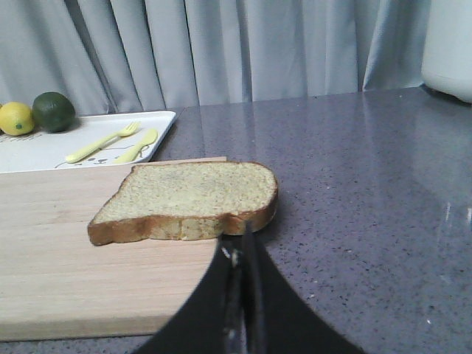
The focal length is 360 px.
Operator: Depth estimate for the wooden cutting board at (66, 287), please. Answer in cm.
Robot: 23.6
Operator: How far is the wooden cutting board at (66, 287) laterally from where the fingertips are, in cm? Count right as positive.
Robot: -11.1
